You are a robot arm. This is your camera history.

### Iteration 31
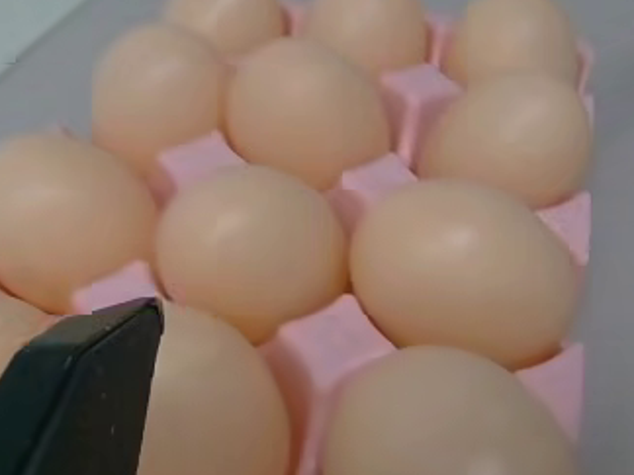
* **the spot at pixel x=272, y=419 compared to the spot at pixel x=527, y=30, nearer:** The spot at pixel x=272, y=419.
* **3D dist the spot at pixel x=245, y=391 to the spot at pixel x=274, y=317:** 2 cm.

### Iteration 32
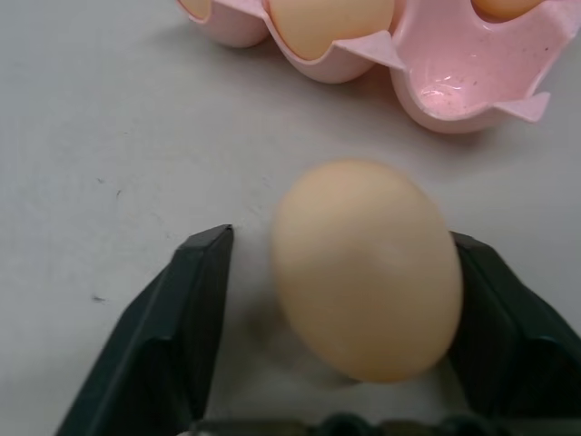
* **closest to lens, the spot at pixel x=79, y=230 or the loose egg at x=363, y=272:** The loose egg at x=363, y=272.
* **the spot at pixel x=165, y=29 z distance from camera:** 15 cm.
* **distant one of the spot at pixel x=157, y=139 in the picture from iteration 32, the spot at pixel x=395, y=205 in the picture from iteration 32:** The spot at pixel x=157, y=139 in the picture from iteration 32.
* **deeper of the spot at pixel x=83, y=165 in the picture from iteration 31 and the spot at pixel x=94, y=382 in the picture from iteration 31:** The spot at pixel x=83, y=165 in the picture from iteration 31.
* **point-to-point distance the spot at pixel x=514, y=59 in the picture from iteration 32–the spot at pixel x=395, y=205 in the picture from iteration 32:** 8 cm.
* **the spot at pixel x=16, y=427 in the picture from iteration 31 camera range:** 7 cm.
